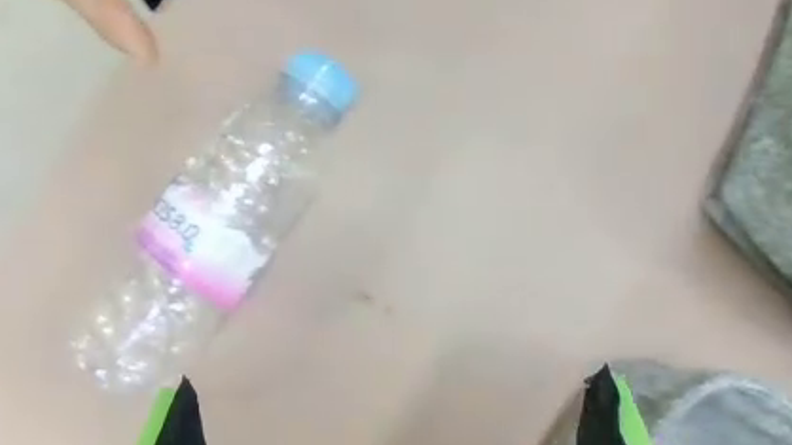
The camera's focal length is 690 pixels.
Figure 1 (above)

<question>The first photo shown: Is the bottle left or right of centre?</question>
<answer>left</answer>
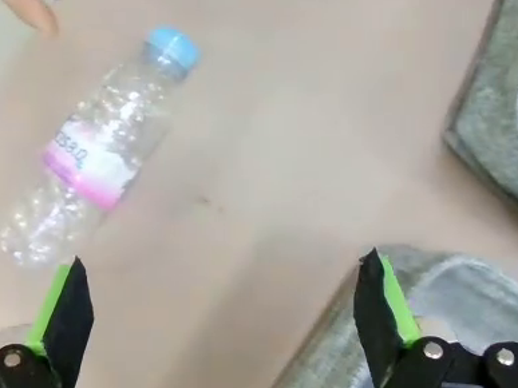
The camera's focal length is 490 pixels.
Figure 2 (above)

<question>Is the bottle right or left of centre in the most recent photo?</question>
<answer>left</answer>
